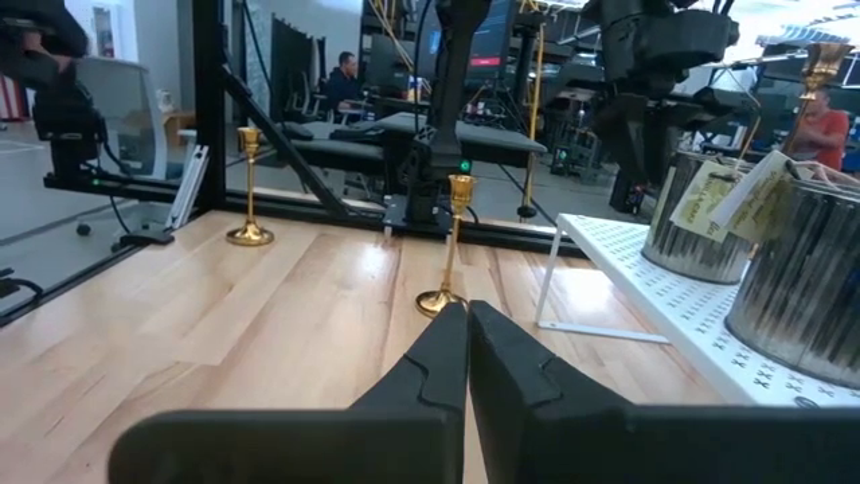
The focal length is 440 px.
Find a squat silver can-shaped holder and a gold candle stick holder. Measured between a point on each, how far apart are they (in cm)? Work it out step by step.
Squat silver can-shaped holder: pixel (793, 317), depth ≈ 22.3 cm
Gold candle stick holder: pixel (251, 235), depth ≈ 64.4 cm
Difference across the image ≈ 45.0 cm
Depth difference = 64.4 − 22.3 = 42.1 cm
Distance = √(difference across the image² + depth difference²) = √(45.0² + 42.1²) = 61.6 cm
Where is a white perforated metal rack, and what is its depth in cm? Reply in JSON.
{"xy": [685, 304], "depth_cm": 28.9}
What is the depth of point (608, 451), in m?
0.040
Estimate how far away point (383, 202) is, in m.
0.884
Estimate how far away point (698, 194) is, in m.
0.322
